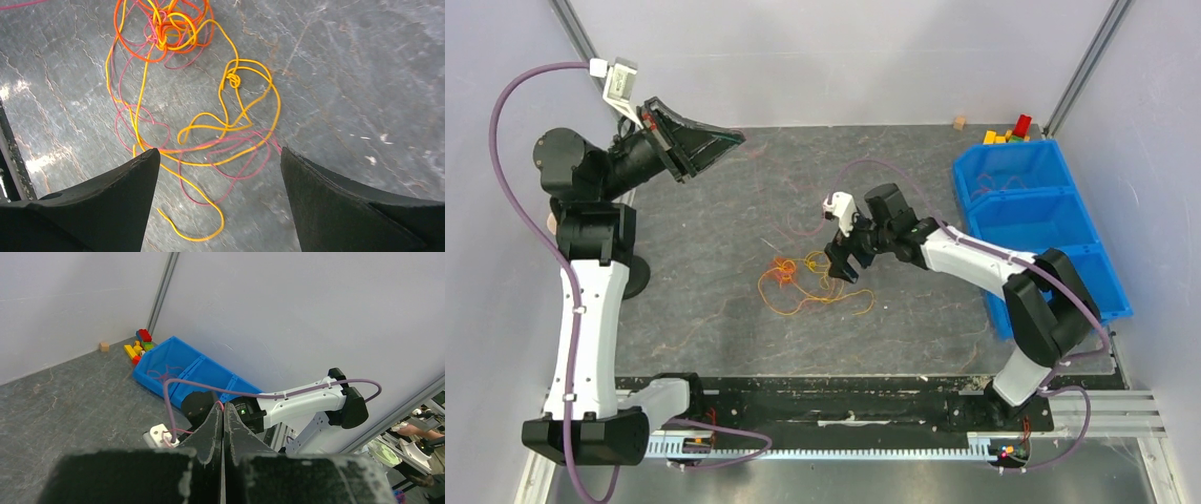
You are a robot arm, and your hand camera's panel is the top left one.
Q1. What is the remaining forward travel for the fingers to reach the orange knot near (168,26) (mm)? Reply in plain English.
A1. Around 147 mm to go.

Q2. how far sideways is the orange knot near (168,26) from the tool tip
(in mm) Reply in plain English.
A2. About 53 mm to the left.

